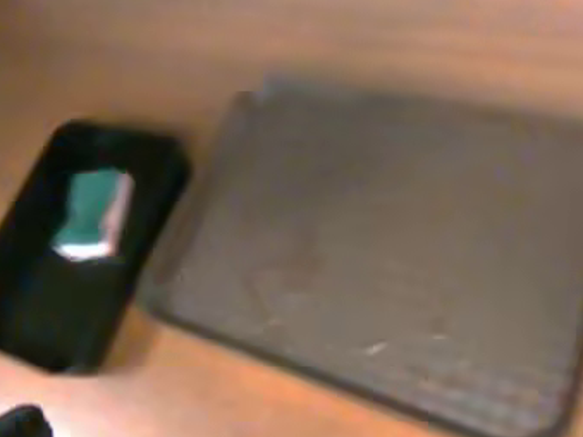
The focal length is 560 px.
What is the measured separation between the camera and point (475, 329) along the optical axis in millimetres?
450

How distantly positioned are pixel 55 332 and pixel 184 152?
9.49 inches

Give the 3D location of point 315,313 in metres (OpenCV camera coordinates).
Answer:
(0.022, 0.087, 0.504)

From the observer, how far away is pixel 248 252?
1.840ft

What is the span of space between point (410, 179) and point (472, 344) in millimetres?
172

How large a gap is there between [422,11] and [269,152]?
0.799 ft

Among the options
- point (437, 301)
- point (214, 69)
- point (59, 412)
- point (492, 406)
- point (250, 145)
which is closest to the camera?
point (492, 406)

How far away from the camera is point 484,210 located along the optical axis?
1.635ft

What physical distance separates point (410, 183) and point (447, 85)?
0.123 metres

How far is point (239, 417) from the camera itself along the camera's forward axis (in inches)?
19.00

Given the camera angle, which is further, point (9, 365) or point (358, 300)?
point (9, 365)

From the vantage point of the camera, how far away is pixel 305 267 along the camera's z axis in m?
0.532

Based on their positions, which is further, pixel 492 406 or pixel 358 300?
pixel 358 300

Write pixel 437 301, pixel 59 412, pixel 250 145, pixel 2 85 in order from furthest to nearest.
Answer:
pixel 2 85, pixel 250 145, pixel 59 412, pixel 437 301

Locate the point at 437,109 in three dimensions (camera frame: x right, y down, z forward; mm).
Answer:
(150, -111, 567)

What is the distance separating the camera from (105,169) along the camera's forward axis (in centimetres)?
67.6

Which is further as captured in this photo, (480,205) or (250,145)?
(250,145)

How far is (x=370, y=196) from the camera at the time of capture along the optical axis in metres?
0.546

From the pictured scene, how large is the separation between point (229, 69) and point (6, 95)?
367 mm

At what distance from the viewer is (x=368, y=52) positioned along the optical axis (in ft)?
2.099

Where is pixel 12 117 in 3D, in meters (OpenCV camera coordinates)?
(-0.393, -0.142, 0.806)

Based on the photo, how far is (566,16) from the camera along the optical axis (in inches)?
22.54

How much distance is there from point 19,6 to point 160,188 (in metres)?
0.574
